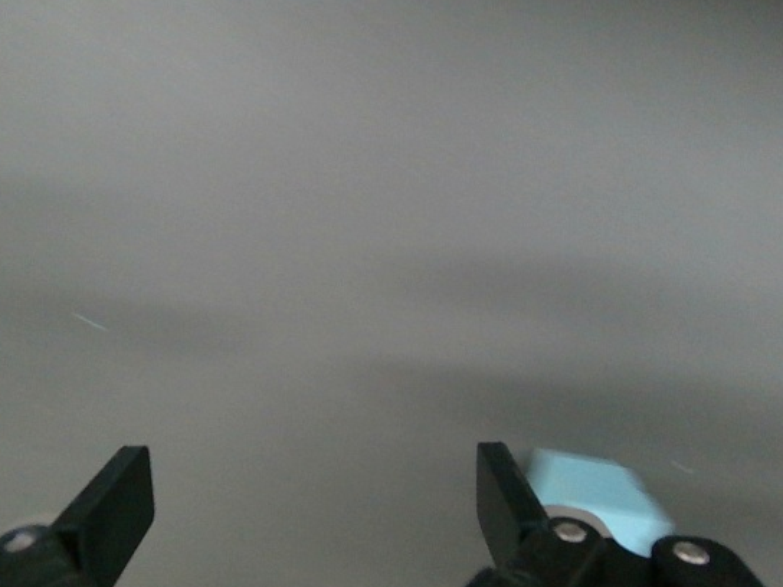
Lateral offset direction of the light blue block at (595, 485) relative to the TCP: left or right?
right
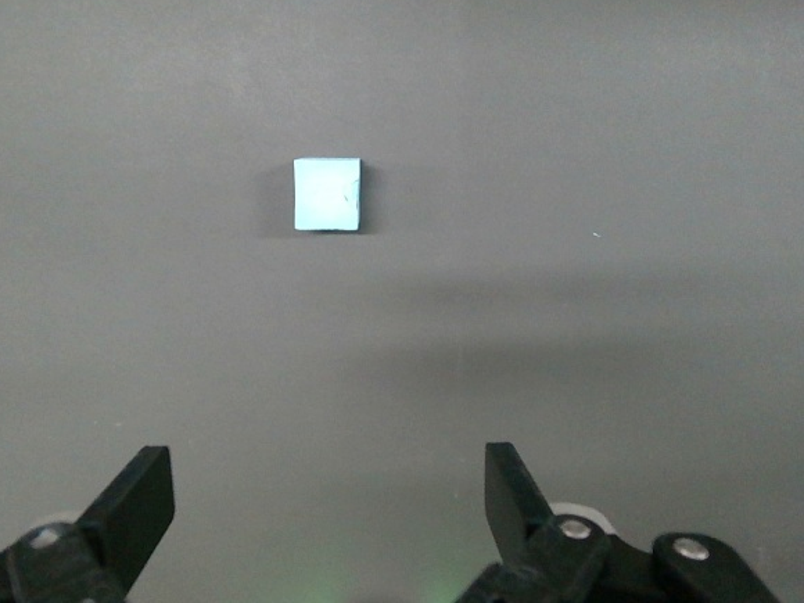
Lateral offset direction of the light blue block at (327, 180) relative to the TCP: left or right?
left
